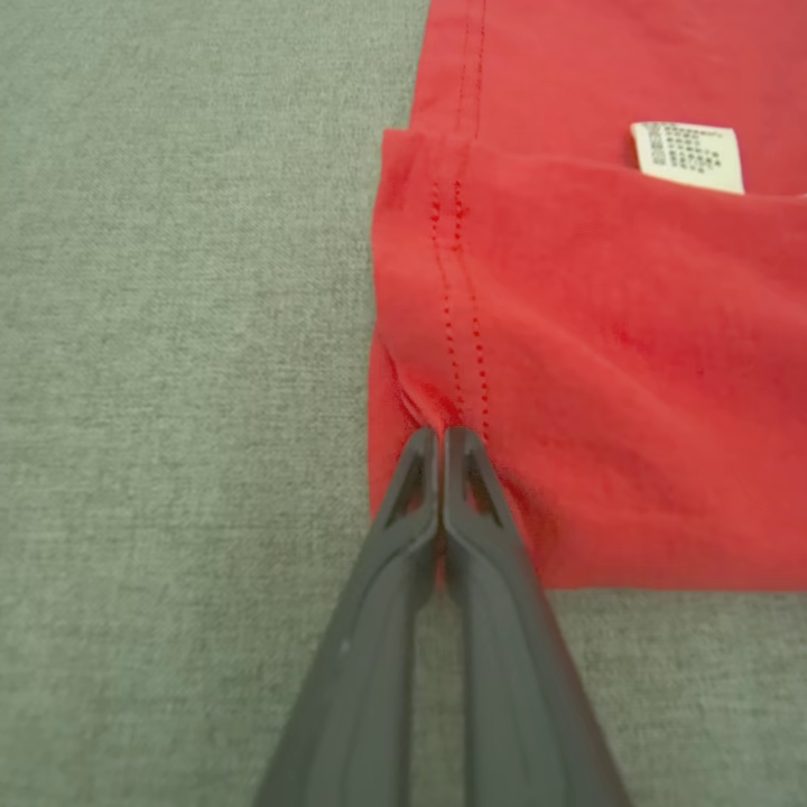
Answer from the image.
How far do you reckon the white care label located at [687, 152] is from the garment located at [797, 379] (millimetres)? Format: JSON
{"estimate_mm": 63}
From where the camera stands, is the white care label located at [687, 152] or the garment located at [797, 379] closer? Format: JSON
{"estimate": "garment"}
